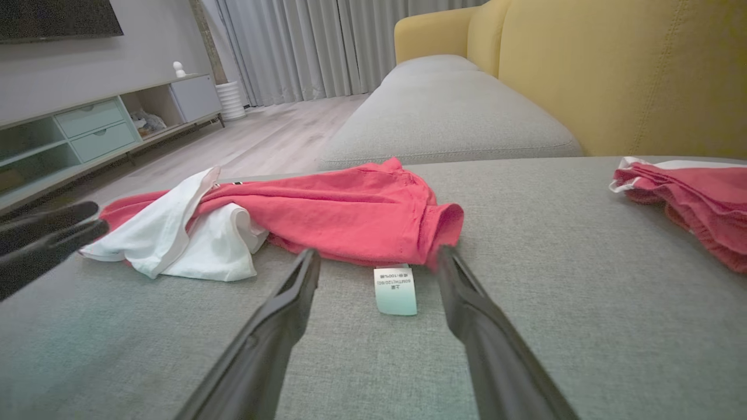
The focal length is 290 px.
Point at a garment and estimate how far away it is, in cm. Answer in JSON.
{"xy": [338, 210], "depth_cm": 24.6}
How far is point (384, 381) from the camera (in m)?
0.156
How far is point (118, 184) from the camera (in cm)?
179.8
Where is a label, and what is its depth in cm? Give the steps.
Position in the image: (395, 290)
Edges: (392, 266), (397, 315)
Span in the image = √((397 − 392)² + (315 − 266)²) = 49 px
True span ≈ 3.1 cm
Distance from the camera = focal length × true span ÷ span in the image = 290 × 3.1 ÷ 49 = 18.3 cm
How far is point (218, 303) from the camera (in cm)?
21.9
